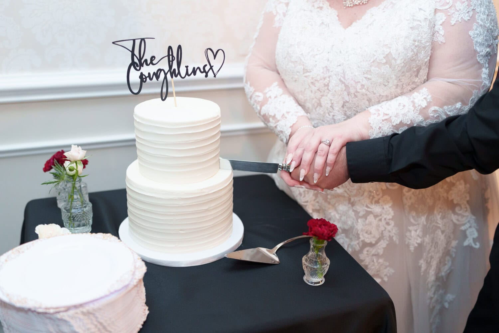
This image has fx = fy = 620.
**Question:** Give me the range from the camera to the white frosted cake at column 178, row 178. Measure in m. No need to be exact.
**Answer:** 1.2 m

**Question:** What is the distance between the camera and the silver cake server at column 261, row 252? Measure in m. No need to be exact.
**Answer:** 1.2 m

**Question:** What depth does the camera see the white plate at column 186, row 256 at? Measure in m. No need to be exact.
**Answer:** 1.2 m

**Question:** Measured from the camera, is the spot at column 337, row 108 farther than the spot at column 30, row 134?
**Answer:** no

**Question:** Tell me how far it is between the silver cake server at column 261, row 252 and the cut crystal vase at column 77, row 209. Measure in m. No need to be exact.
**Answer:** 0.4 m

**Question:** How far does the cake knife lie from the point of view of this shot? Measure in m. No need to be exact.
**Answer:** 1.3 m

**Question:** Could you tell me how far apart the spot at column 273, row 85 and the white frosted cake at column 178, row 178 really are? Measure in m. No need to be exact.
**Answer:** 0.4 m

